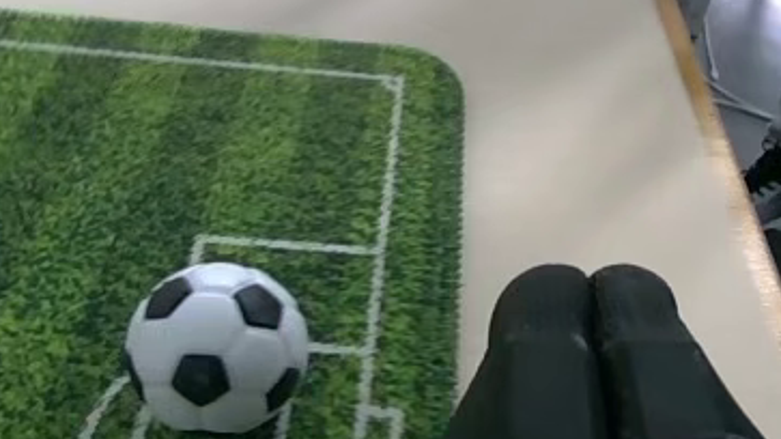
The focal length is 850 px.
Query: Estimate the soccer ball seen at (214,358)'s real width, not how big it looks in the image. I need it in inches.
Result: Around 0.9 inches, I'd say.
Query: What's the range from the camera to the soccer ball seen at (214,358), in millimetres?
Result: 113 millimetres.
